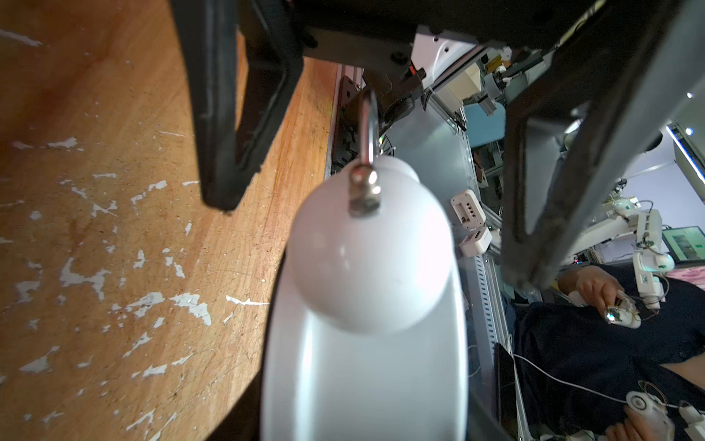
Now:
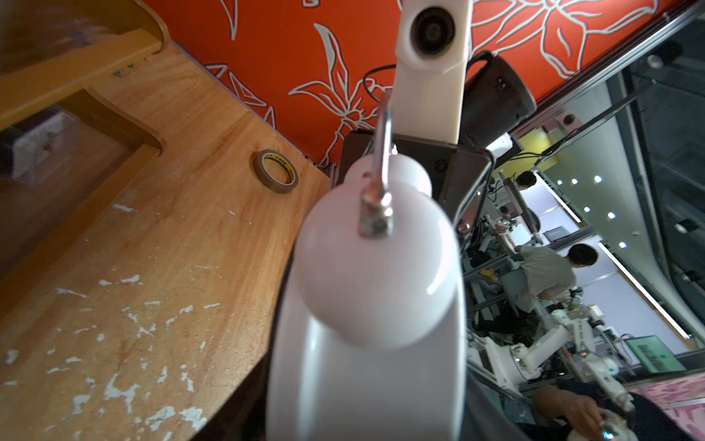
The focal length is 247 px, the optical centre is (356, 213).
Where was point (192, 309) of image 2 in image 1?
[166, 186]
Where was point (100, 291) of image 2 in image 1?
[18, 157]
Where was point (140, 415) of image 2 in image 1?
[117, 301]
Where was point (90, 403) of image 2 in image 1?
[42, 290]
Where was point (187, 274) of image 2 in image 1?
[151, 142]
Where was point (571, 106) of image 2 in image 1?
out of view
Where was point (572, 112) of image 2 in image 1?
out of view
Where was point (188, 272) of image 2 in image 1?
[151, 139]
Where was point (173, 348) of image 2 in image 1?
[147, 230]
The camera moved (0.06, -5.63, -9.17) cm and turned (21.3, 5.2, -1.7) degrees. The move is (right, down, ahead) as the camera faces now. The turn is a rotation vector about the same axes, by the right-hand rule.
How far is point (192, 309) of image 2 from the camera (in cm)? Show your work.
In image 1: (166, 186)
Lens distortion: small
Corrected for the turn = (166, 186) rotated by (-21.3, -5.2, 1.7) degrees = (121, 274)
Parallax in x = 121 - 192 = -71 px
Pixels from centre = 121 - 356 = -235 px
Depth = (focal length × move right - pixels from centre × move ahead) / parallax = (247 × 0.06 - (-235) × (-9.17)) / (-71) = (14.82 - 2154.95) / (-71) = -2140.13 / (-71) = 30.1 cm
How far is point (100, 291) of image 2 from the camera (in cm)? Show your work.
In image 1: (18, 157)
Lens distortion: small
Corrected for the turn = (18, 157) rotated by (-21.3, -5.2, 1.7) degrees = (-44, 237)
Parallax in x = -44 - 100 = -144 px
Pixels from centre = -44 - 356 = -400 px
Depth = (focal length × move right - pixels from centre × move ahead) / parallax = (247 × 0.06 - (-400) × (-9.17)) / (-144) = (14.82 - 3668) / (-144) = -3653.18 / (-144) = 25.4 cm
